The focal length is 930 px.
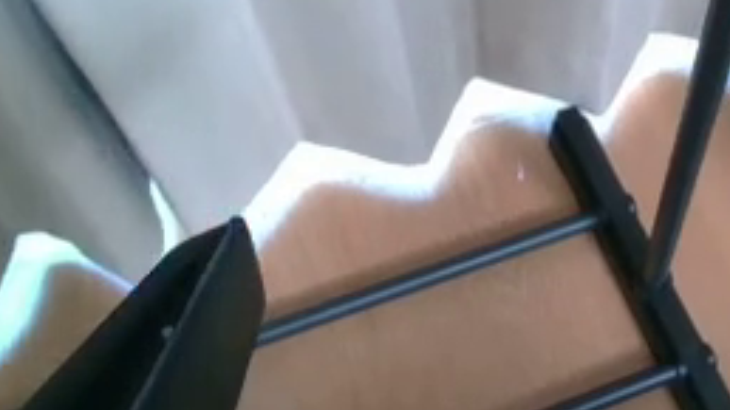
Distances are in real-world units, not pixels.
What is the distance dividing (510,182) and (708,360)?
0.270 meters

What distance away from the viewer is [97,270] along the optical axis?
0.932 m

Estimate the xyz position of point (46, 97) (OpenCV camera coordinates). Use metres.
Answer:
(-0.210, -0.071, 0.686)

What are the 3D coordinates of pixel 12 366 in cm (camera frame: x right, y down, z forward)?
(-31.0, 14.8, 89.3)

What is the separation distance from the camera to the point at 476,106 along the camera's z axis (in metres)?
0.959

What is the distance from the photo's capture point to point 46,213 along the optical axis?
0.822m

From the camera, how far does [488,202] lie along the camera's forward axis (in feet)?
2.995

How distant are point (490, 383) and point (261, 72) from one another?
331mm

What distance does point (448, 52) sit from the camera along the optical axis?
0.844m

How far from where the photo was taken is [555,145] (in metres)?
0.921

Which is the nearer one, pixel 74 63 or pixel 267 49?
pixel 74 63

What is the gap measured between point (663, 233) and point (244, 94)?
0.365 meters

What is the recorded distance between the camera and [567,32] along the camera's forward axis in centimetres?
82.5

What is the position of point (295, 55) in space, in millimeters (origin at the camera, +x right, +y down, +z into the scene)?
(-52, -122, 803)

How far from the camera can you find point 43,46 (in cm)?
65.3

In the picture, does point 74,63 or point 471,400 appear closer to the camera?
point 74,63

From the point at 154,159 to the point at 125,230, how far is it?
0.094 m

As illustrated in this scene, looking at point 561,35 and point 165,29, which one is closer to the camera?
point 165,29

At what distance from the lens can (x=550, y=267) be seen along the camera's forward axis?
864 mm

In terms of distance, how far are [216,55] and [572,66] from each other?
12.69 inches

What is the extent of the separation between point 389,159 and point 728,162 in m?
0.340
